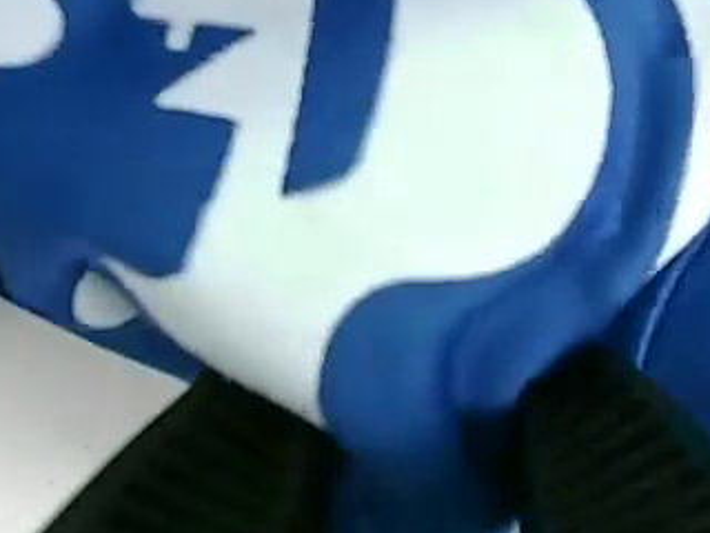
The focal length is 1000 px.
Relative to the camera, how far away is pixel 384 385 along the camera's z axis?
10.6 centimetres

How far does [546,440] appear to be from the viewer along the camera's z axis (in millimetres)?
102

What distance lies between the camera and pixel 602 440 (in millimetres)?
100

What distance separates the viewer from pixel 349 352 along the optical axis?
0.345ft

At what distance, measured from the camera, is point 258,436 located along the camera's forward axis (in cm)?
10.4

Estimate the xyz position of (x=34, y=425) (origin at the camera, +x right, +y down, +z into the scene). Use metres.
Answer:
(-0.055, 0.027, 0.187)

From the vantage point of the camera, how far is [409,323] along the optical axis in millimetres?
104

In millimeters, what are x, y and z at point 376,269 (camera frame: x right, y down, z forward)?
(2, 0, 102)

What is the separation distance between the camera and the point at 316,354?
0.105 metres

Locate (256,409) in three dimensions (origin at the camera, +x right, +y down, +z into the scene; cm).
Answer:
(-1.0, 1.5, 10.9)

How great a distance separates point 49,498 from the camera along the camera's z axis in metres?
0.194

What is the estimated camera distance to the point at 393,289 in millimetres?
103
